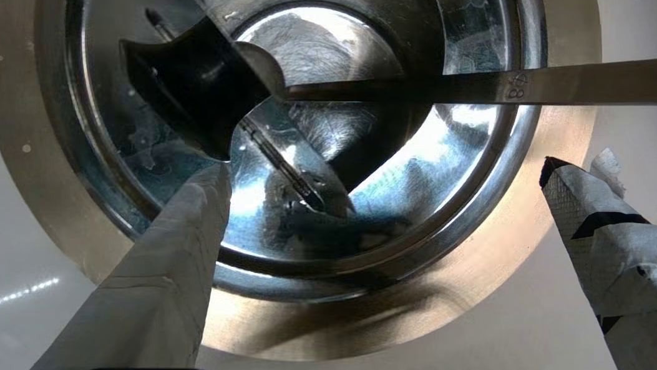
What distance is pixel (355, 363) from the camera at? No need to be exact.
about 0.21 meters
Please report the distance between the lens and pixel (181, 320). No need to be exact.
about 0.08 meters
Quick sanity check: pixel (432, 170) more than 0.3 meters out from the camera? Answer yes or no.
no
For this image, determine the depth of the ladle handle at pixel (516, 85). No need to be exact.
about 0.13 meters
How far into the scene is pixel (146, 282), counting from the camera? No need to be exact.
about 0.08 meters
